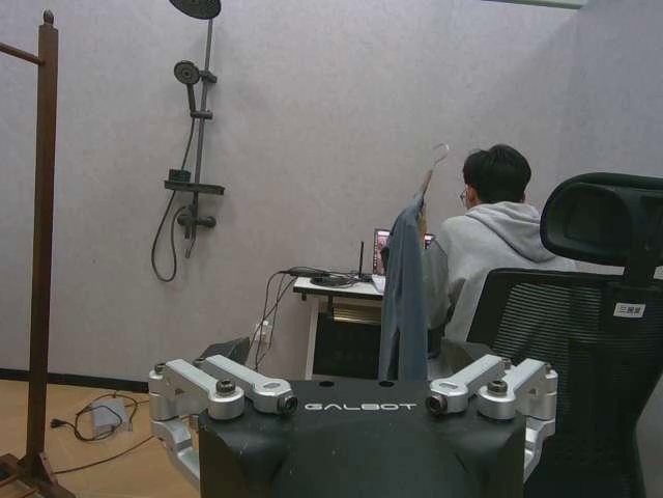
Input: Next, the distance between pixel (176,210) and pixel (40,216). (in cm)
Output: 86.0 cm
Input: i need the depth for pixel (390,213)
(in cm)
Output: 208.0 cm
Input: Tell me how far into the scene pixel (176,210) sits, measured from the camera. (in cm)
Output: 209.2 cm
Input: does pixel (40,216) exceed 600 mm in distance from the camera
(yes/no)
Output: yes
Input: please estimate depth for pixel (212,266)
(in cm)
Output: 211.8 cm
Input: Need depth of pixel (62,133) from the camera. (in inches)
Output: 81.6 in
